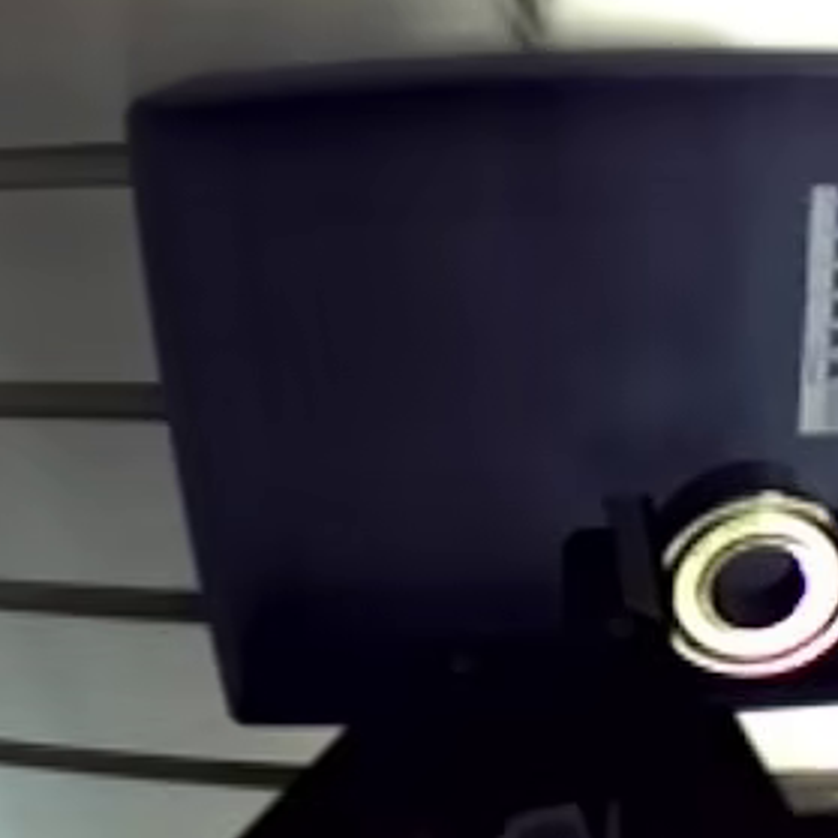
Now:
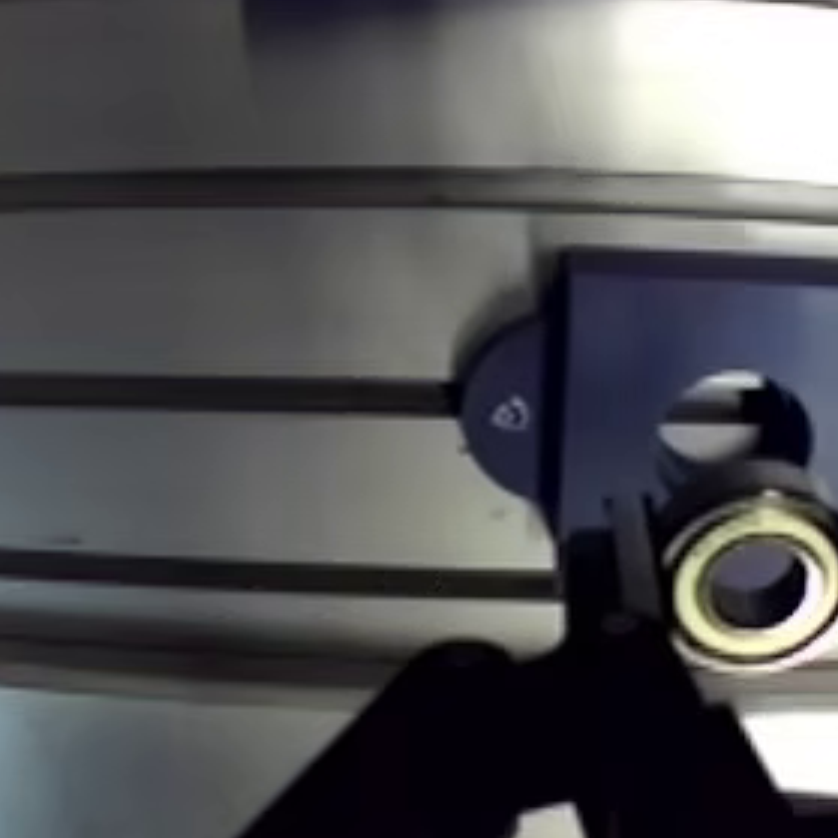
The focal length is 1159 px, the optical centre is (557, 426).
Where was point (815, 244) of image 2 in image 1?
hidden
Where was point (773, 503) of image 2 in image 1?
moved
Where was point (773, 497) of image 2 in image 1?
moved
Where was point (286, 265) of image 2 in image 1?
hidden
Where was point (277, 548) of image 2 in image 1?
out of view
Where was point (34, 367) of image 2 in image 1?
out of view
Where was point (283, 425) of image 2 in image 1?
out of view
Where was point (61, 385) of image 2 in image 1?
out of view
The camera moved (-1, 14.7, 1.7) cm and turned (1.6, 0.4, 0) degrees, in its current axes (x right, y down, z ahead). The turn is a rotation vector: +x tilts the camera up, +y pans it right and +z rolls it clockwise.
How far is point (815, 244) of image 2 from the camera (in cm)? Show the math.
In image 1: hidden, so can't triangulate
Estimated depth ~ 25.7 cm
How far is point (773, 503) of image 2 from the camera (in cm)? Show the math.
In image 1: it moved, so can't triangulate
Estimated depth ~ 17.7 cm
